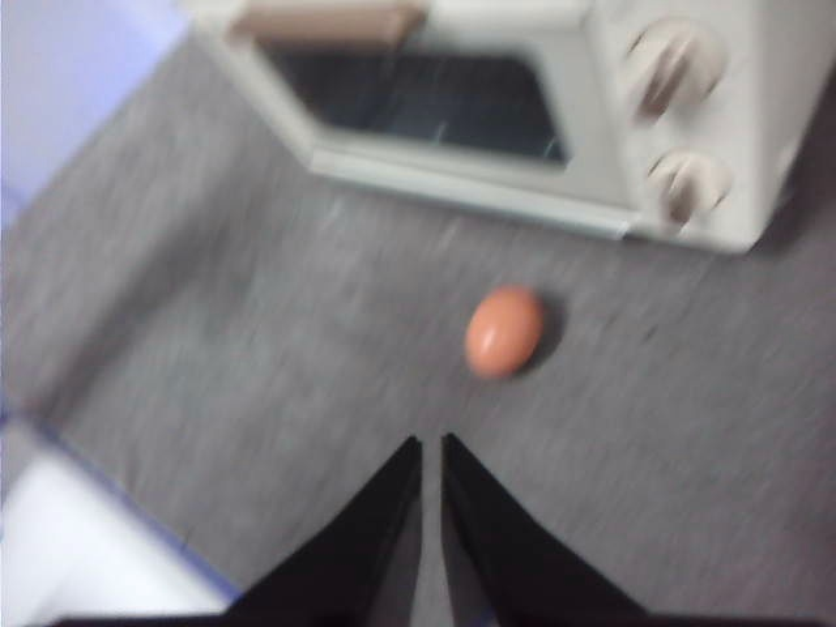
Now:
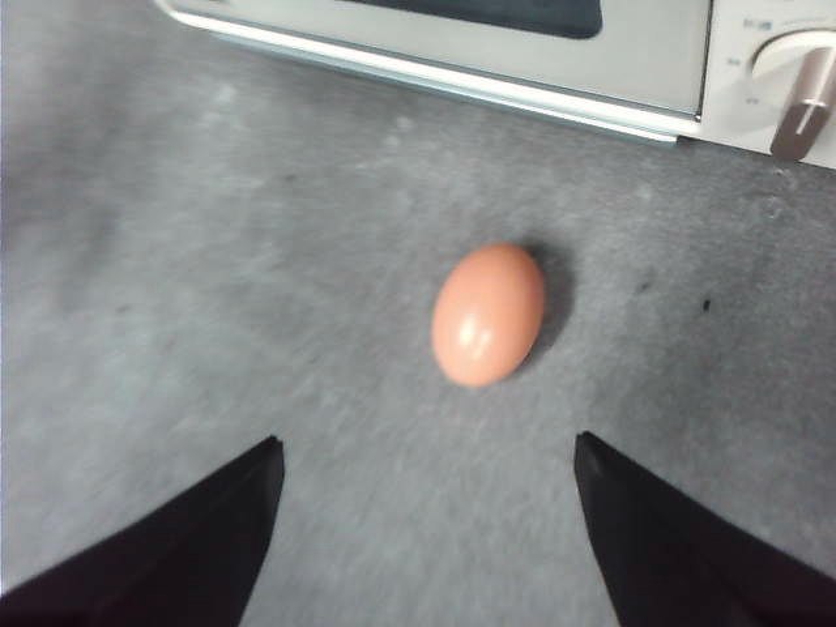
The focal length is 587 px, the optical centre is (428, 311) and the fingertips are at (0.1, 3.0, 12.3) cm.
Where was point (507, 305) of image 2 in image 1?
[515, 327]
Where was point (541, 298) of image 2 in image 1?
[539, 322]
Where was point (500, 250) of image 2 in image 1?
[514, 297]
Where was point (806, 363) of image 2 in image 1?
[718, 366]
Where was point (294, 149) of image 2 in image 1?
[379, 244]
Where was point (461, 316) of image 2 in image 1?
[484, 333]
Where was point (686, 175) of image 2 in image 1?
[638, 259]
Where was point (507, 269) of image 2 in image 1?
[516, 307]
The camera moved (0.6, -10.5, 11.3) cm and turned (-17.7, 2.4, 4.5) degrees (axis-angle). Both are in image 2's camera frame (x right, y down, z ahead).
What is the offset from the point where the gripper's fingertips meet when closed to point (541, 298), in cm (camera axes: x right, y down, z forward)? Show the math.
In image 1: (539, 322)
Lens distortion: small
With the camera's turn undone = (539, 322) rotated by (17.7, -2.4, -4.5) degrees = (511, 128)
Shift in y = 128 − 298 = -170 px
Pixels from centre = 128 − 311 = -183 px
Depth = (focal length × move down − pixels from centre × move ahead) ÷ shift = (587 × (-10.5) − (-183) × 11.3) ÷ (-170) = (-6163.5 − (-2067.9)) ÷ (-170) = -4095.6 ÷ (-170) = 24.1 cm
Right of the camera = (x − centre x) × depth ÷ focal length = (541 − 428) × 24.1 ÷ 587 = 4.6 cm
Down from the camera = (y − centre y) × depth ÷ focal length = (298 − 311) × 24.1 ÷ 587 = -0.5 cm
Offset = (right, down, depth) − fingertips = (4.6, -0.5, 24.1) − (0.1, 3.0, 12.3) = (4.5, -3.5, 11.8) cm
Is that point where the fingertips would close? no
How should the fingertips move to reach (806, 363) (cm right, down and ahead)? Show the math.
In image 1: (718, 366)
Lens distortion: small
With the camera's turn undone = (718, 366) rotated by (17.7, -2.4, -4.5) degrees = (691, 161)
Shift in y = 161 − 363 = -202 px
Pixels from centre = 161 − 311 = -150 px
Depth = (focal length × move down − pixels from centre × move ahead) ÷ shift = (587 × (-10.5) − (-150) × 11.3) ÷ (-202) = (-6163.5 − (-1695)) ÷ (-202) = -4468.5 ÷ (-202) = 22.1 cm
Right of the camera = (x − centre x) × depth ÷ focal length = (806 − 428) × 22.1 ÷ 587 = 14.2 cm
Down from the camera = (y − centre y) × depth ÷ focal length = (363 − 311) × 22.1 ÷ 587 = 2.0 cm
Offset = (right, down, depth) − fingertips = (14.2, 2.0, 22.1) − (0.1, 3.0, 12.3) = (14.1, -1.0, 9.8) cm
Is that point where the fingertips would close? no
